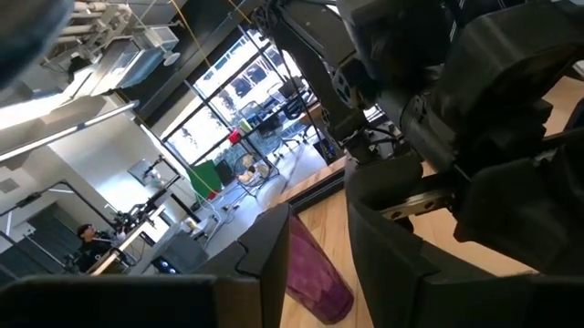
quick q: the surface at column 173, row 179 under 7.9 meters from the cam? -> Yes.
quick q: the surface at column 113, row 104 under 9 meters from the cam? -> Yes.
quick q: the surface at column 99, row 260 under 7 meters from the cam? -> Yes.
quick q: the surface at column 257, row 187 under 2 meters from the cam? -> No.
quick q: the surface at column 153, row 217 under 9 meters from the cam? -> Yes.
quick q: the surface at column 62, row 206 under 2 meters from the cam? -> No.
